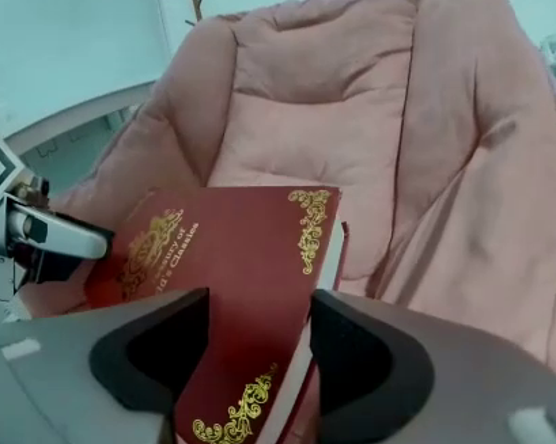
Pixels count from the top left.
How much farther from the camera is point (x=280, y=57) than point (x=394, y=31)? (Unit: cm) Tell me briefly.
From the camera, point (x=280, y=57) is more distant than point (x=394, y=31) by 8.7 cm.
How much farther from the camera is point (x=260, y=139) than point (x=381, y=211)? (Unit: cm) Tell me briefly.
From the camera, point (x=260, y=139) is more distant than point (x=381, y=211) by 9.9 cm.
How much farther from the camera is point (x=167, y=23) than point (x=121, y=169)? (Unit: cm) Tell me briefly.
From the camera, point (x=167, y=23) is more distant than point (x=121, y=169) by 47.3 cm.
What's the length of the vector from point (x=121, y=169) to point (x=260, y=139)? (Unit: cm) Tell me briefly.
The distance from point (x=121, y=169) to point (x=260, y=139) is 26.1 cm.
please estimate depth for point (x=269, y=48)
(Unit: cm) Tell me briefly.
The camera sees point (x=269, y=48) at a depth of 29.7 cm.
